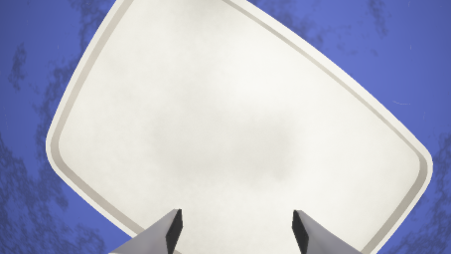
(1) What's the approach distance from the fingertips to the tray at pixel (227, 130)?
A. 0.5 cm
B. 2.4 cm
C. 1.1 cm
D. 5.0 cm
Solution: D
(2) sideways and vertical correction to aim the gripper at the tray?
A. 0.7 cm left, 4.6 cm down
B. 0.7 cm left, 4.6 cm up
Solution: B
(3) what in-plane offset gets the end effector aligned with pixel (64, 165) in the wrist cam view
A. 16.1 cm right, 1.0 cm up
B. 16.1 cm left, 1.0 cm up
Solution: B
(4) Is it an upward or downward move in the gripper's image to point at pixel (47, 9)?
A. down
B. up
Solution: B
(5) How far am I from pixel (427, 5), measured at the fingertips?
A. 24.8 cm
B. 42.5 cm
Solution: A
